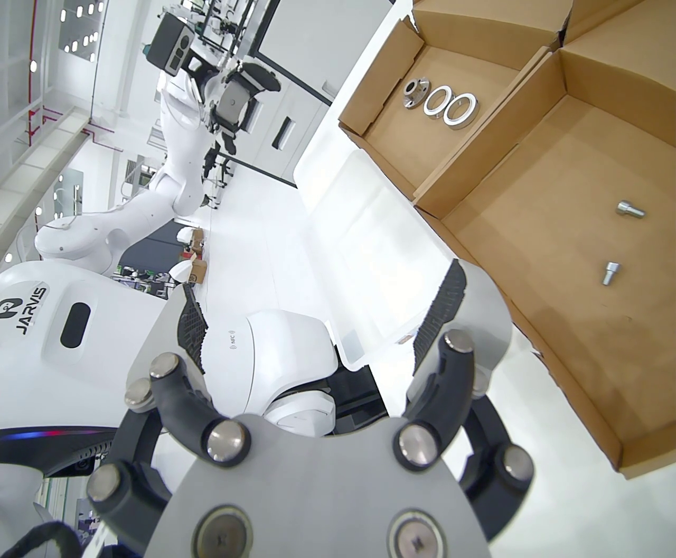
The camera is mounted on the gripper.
Query: depth of the spot at x=457, y=244
Result: The spot at x=457, y=244 is at a depth of 31.7 cm.
Query: depth of the spot at x=61, y=177
Result: The spot at x=61, y=177 is at a depth of 525.2 cm.
Query: depth of the spot at x=88, y=122
Result: The spot at x=88, y=122 is at a depth of 562.0 cm.
Query: depth of the spot at x=113, y=429
Result: The spot at x=113, y=429 is at a depth of 32.9 cm.
Query: depth of the spot at x=428, y=116
Result: The spot at x=428, y=116 is at a depth of 42.0 cm.
Query: depth of the spot at x=408, y=56
Result: The spot at x=408, y=56 is at a depth of 47.0 cm.
Query: What's the depth of the spot at x=110, y=104 in this frame?
Result: From where the picture was taken, the spot at x=110, y=104 is about 550.6 cm away.
Query: I need the actual distance from the spot at x=428, y=116 to the spot at x=457, y=244, not the on-screen one.
Result: The spot at x=457, y=244 lies at a distance from the spot at x=428, y=116 of about 25.1 cm.
